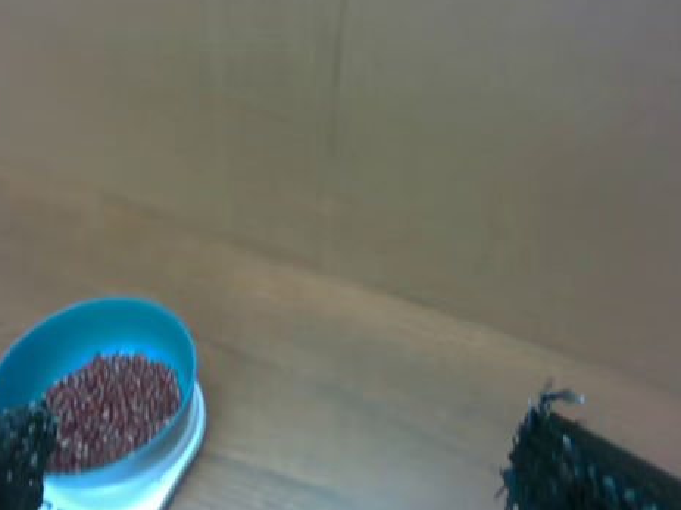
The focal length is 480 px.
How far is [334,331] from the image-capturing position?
558 millimetres

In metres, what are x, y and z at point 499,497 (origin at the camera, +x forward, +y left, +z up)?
(0.439, -0.140, -0.216)

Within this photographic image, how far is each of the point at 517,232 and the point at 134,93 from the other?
1.518 feet

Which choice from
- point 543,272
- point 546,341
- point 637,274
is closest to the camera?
point 637,274

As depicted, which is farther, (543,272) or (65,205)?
(65,205)

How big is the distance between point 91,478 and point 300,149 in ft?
1.199

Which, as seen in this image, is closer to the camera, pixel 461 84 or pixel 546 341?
pixel 461 84

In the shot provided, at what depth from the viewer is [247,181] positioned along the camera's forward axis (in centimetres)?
57.9

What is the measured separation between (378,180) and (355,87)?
0.100m

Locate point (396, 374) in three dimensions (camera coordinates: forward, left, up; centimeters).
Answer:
(52.4, -5.9, -12.9)

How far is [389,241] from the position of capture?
0.556 metres

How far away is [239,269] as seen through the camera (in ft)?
2.027

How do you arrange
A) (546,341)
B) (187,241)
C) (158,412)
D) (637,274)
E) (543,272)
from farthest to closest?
(187,241) → (546,341) → (543,272) → (637,274) → (158,412)

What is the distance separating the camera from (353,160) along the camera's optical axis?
0.505m

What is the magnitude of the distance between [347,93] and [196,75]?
0.177 m

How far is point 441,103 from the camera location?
1.423ft

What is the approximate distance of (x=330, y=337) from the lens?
1.806 ft

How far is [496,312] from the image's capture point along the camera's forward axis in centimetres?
56.2

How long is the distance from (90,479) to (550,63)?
0.464 meters

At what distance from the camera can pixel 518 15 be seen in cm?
37.2

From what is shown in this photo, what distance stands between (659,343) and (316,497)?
1.214ft

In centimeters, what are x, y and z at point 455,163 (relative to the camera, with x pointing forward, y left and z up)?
(46.5, -10.7, 8.6)

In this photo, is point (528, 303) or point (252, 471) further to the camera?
point (528, 303)
